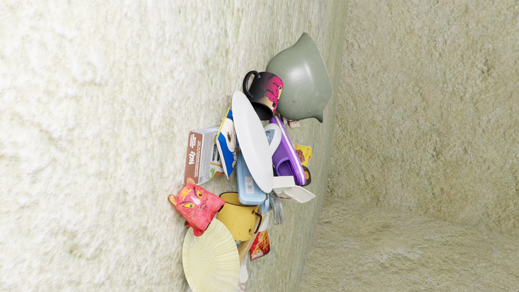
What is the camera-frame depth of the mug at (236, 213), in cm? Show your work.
Edge pixels: (236, 192), (237, 241)
True size across the view ≈ 12.0 cm
Size in pixels = √((237 - 236)² + (241 - 192)²) = 49 px
Focal length ≈ 370 px
Depth = focal length · true size / size in pixels = 370 · 12.0 / 49 = 90.6 cm
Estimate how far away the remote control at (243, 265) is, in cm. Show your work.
Edge pixels: (240, 242), (243, 283)
True size across the view ≈ 12.0 cm
Size in pixels = √((243 - 240)² + (283 - 242)²) = 41 px
Depth = focal length · true size / size in pixels = 370 · 12.0 / 41 = 108.3 cm
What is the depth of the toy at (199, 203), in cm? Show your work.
Edge pixels: (169, 194), (209, 223)
True size across the view ≈ 9.6 cm
Size in pixels = √((209 - 169)² + (223 - 194)²) = 49 px
Depth = focal length · true size / size in pixels = 370 · 9.6 / 49 = 72.5 cm
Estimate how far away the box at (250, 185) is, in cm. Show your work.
Edge pixels: (236, 161), (266, 211)
True size across the view ≈ 14.2 cm
Size in pixels = √((266 - 236)² + (211 - 161)²) = 58 px
Depth = focal length · true size / size in pixels = 370 · 14.2 / 58 = 90.6 cm
